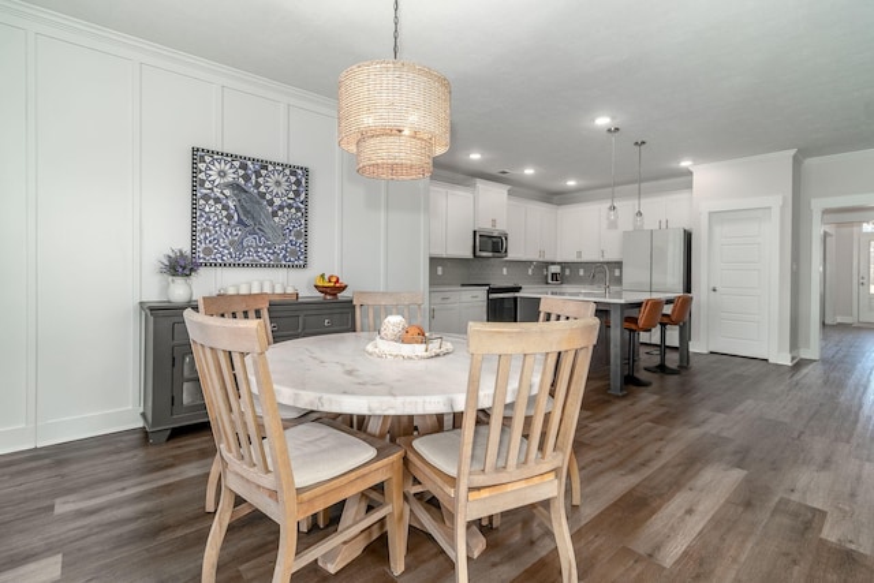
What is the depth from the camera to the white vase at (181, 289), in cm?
281.6
